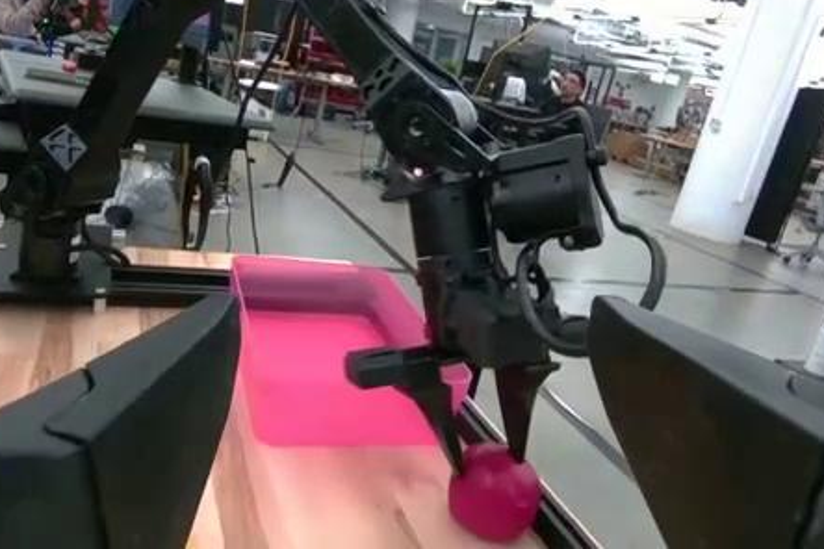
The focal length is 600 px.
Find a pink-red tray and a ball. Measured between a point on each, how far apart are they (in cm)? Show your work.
Pink-red tray: pixel (323, 347), depth: about 63.8 cm
Ball: pixel (492, 490), depth: about 41.9 cm
Gap in the image plane: about 14.1 cm
Depth gap = 63.8 - 41.9 = 21.9 cm
Straight-line distance = sqrt(gap in the image plane^2 + depth gap^2) = sqrt(14.1^2 + 21.9^2) = 26.0 cm
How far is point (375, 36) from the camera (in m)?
0.432
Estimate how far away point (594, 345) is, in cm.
10.5
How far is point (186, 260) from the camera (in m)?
0.783
